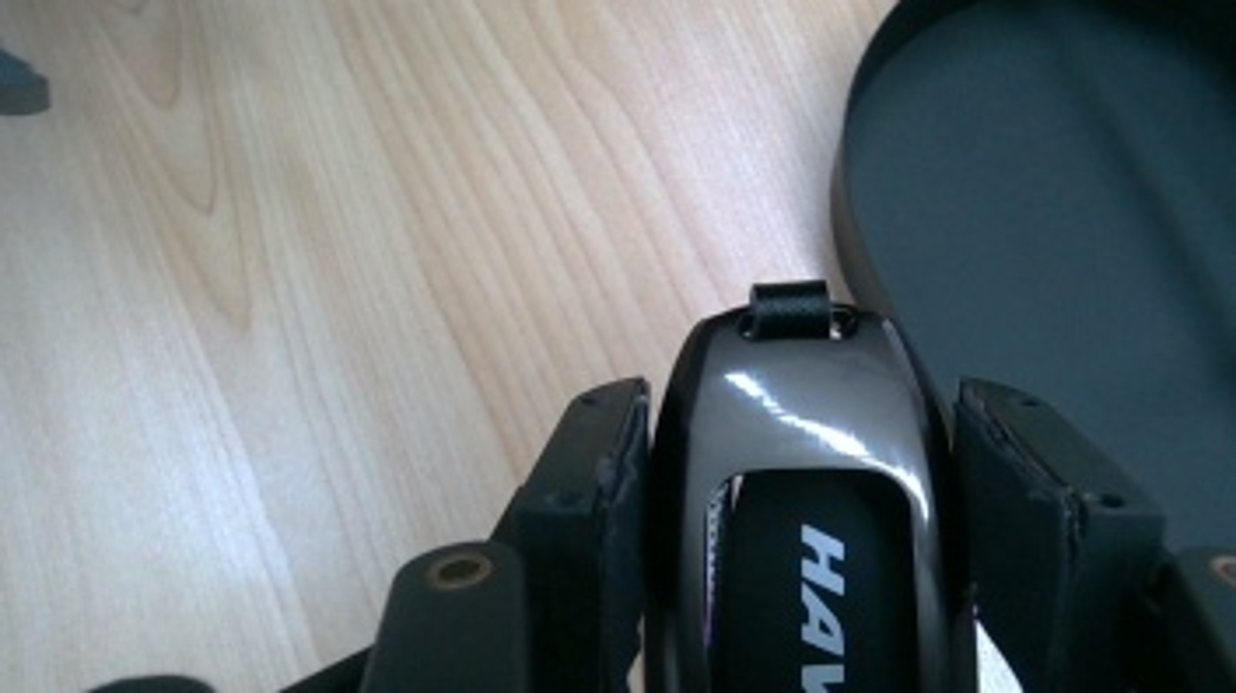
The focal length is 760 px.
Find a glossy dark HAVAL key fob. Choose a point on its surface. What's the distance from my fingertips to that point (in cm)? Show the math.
Where the fingertips would meet: pixel (797, 439), depth ~ 11.2 cm
Glossy dark HAVAL key fob: pixel (803, 561), depth ~ 8.5 cm
Ahead = object depth - fingertip depth = 8.5 - 11.2 = -2.7 cm
Right of the fingertips ~ -0.1 cm
Down from the fingertips ~ 1.2 cm
Straight-line distance = sqrt(ahead**2 + right**2 + down**2) = sqrt((-2.7)**2 + (-0.1)**2 + 1.2**2) = 3.0 cm
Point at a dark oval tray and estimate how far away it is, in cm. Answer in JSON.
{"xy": [1157, 197], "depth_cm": 23.1}
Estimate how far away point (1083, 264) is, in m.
0.226
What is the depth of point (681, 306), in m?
0.224
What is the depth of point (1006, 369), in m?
0.220
